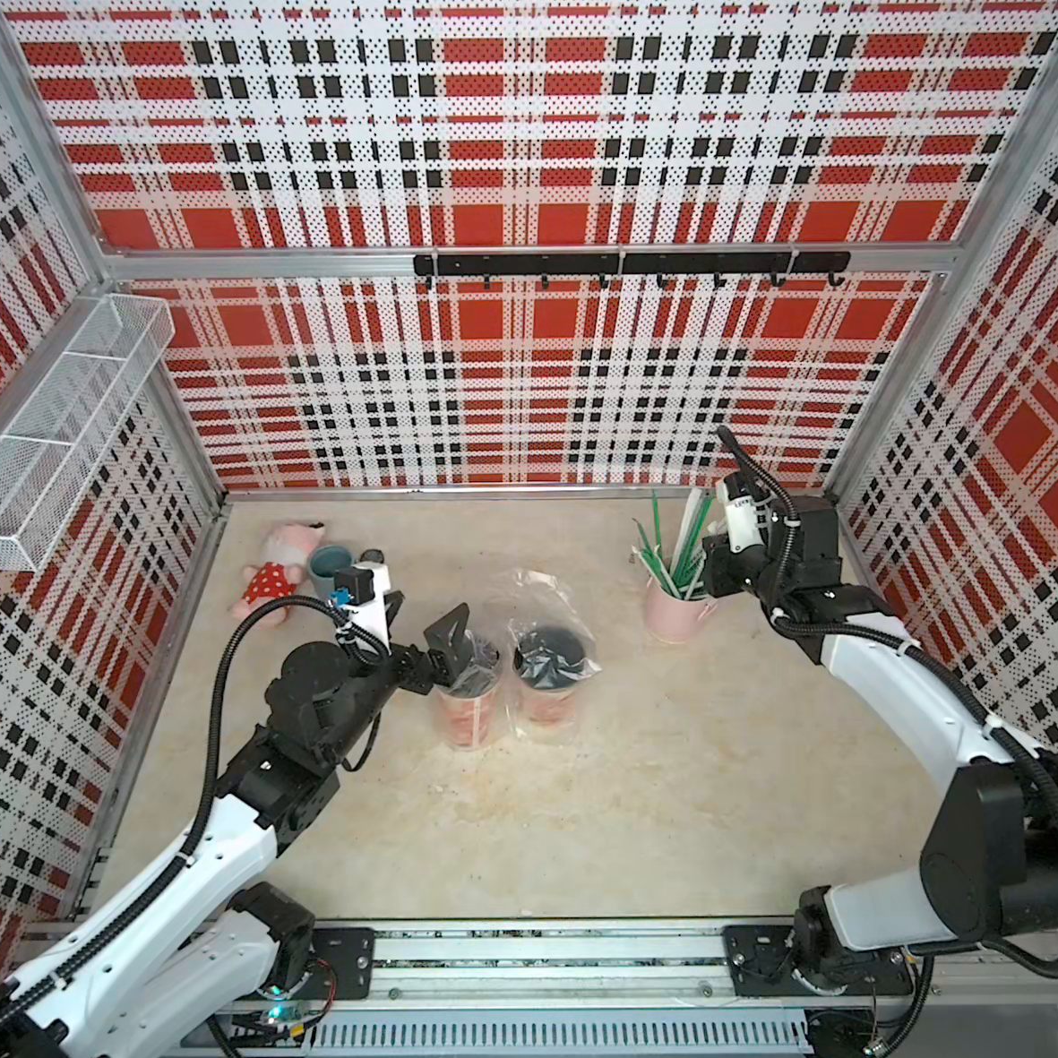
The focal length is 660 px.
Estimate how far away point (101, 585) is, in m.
0.939
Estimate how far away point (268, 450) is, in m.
1.204
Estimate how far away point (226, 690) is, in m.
0.619
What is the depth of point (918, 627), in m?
1.047
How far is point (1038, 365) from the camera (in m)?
0.809
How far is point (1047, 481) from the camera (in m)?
0.797
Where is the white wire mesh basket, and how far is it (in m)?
(51, 434), 0.775 m
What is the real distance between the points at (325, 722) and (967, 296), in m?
1.025
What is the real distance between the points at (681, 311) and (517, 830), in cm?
78.8
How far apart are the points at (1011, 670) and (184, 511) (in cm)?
130.3
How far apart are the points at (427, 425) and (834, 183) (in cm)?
69.9
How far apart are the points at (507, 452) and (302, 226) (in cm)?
51.9
